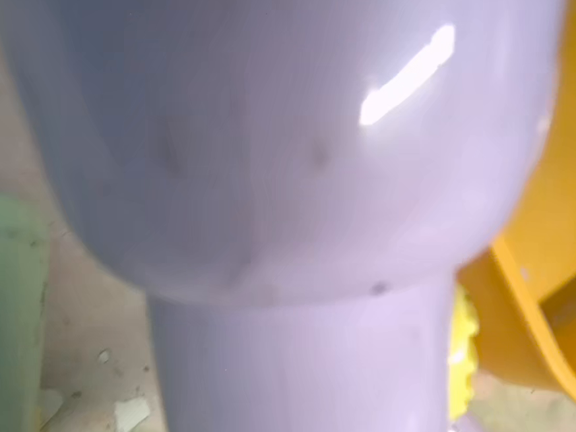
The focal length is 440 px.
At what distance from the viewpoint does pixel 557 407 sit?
24.9cm

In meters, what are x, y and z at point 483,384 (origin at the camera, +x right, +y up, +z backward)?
(0.112, -0.091, -0.235)

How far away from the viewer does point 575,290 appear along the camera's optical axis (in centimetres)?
27.2

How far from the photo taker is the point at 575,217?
28.8 cm

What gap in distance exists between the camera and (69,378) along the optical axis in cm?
17.5

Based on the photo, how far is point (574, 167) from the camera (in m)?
0.297

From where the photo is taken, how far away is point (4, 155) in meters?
0.192

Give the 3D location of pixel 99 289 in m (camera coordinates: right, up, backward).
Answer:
(-0.077, -0.030, -0.188)

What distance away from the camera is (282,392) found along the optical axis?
0.150ft

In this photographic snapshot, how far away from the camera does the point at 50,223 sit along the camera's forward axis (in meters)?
0.190

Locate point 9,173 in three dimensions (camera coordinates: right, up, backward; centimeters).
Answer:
(-10.9, 1.3, -19.0)

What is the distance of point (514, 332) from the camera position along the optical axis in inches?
6.90
